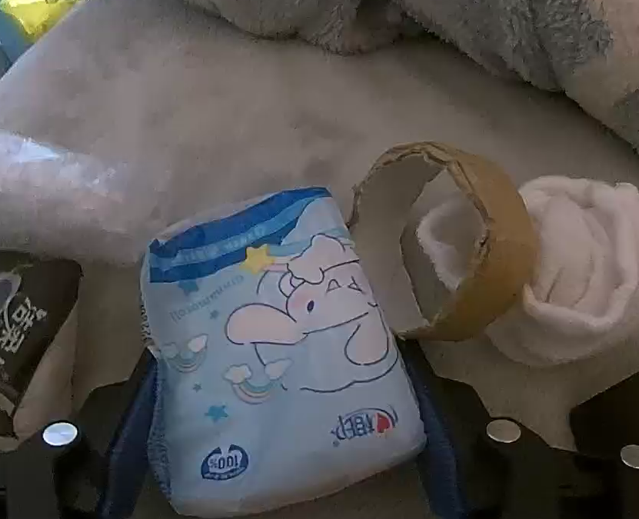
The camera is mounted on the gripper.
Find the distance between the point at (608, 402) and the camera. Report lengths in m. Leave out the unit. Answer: 0.097
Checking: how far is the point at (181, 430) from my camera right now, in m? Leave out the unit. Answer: 0.096
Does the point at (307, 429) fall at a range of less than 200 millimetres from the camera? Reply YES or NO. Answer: YES
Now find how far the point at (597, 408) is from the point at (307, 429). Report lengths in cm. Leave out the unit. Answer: 7.3
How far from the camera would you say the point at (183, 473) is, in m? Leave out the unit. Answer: 0.090
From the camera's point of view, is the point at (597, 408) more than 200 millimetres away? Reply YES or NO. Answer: NO
